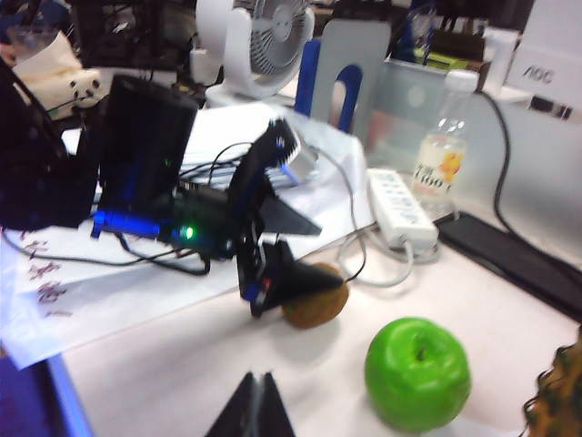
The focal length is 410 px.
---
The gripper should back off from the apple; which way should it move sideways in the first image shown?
left
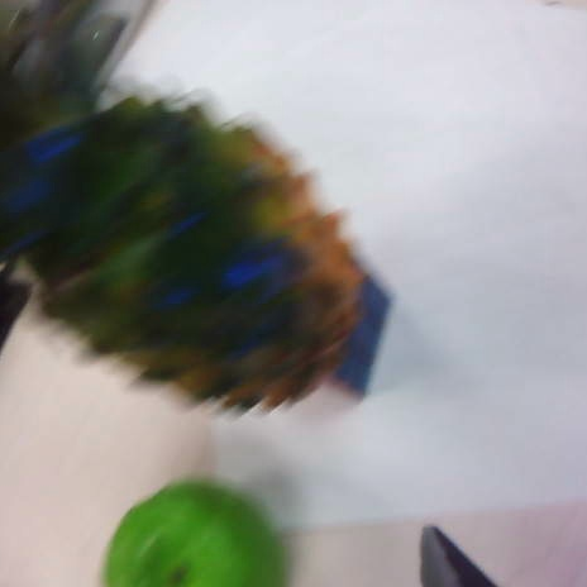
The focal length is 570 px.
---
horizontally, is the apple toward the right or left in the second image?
left
